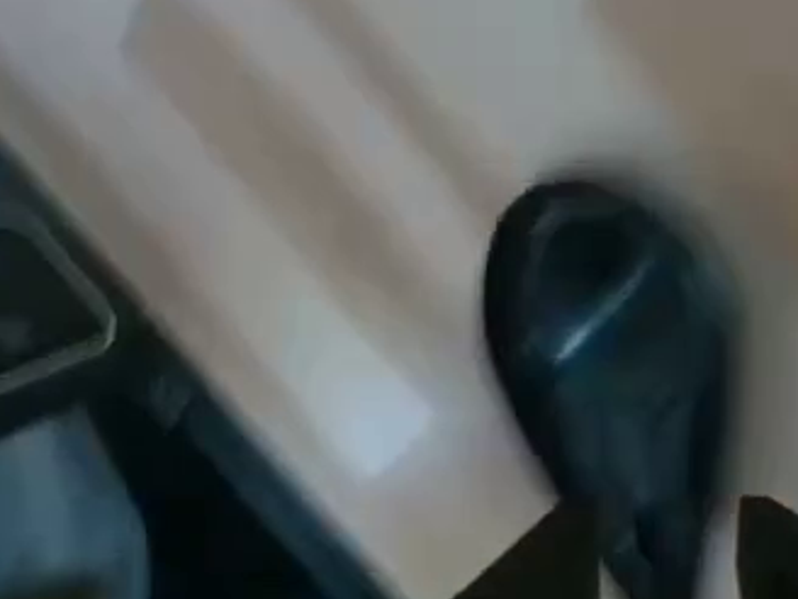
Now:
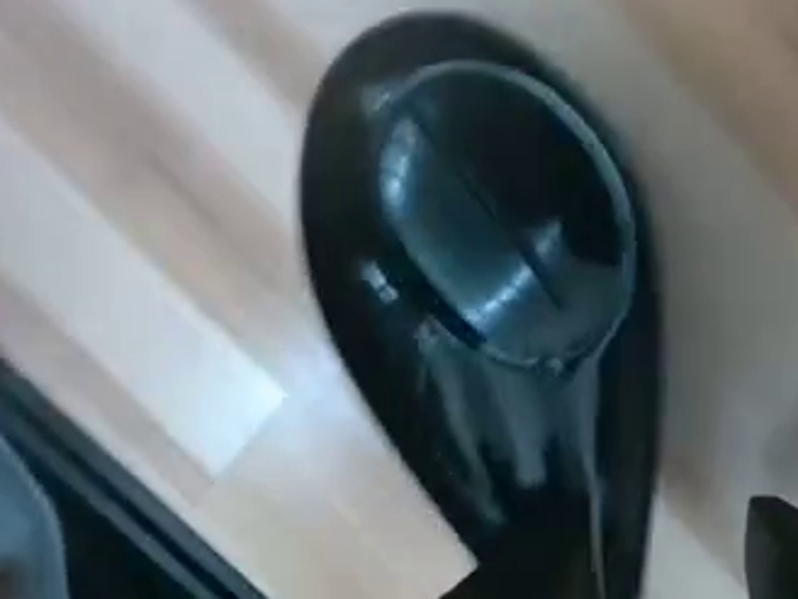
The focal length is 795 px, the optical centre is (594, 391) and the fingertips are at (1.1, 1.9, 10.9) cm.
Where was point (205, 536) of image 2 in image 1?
[343, 531]
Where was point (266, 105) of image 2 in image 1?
[453, 204]
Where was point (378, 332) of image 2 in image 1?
[539, 392]
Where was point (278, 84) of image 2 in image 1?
[463, 192]
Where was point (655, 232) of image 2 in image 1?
[732, 315]
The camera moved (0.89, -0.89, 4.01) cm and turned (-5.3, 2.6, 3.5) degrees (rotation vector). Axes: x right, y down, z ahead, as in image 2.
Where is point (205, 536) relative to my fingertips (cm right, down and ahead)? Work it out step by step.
Match in image 1: (343, 531)
Lens distortion: small
Without the rotation = (343, 531) rotated by (5.3, -2.6, -3.5) degrees = (313, 474)
Disparity in x = 313 - 205 = 108 px
Pixels from centre = 313 - 594 = -281 px
Depth = (focal length * move right - pixels from centre * move ahead) / disparity = (795 * 0.89 - (-281) * 4.01) / 108 = (707.55 - (-1126.81)) / 108 = 1834.36 / 108 = 17.0 cm
Right of the camera = (x - centre x) * depth / focal length = (205 - 594) * 17.0 / 795 = -8.3 cm
Down from the camera = (y - centre y) * depth / focal length = (536 - 391) * 17.0 / 795 = 3.1 cm
From the fingertips = (right, down, depth) - fingertips = (-8.3, 3.1, 17.0) - (1.1, 1.9, 10.9) = (-9.4, 1.2, 6.1) cm
Is that point where the fingertips would close? no
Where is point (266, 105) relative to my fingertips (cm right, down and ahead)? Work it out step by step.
Match in image 1: (453, 204)
Lens distortion: small
Without the rotation = (453, 204) rotated by (5.3, -2.6, -3.5) degrees = (397, 133)
Disparity in x = 397 - 266 = 131 px
Pixels from centre = 397 - 594 = -197 px
Depth = (focal length * move right - pixels from centre * move ahead) / disparity = (795 * 0.89 - (-197) * 4.01) / 131 = (707.55 - (-789.97)) / 131 = 1497.52 / 131 = 11.4 cm
Right of the camera = (x - centre x) * depth / focal length = (266 - 594) * 11.4 / 795 = -4.7 cm
Down from the camera = (y - centre y) * depth / focal length = (105 - 391) * 11.4 / 795 = -4.1 cm
From the fingertips = (right, down, depth) - fingertips = (-4.7, -4.1, 11.4) - (1.1, 1.9, 10.9) = (-5.8, -6.0, 0.5) cm
Is that point where the fingertips would close? no
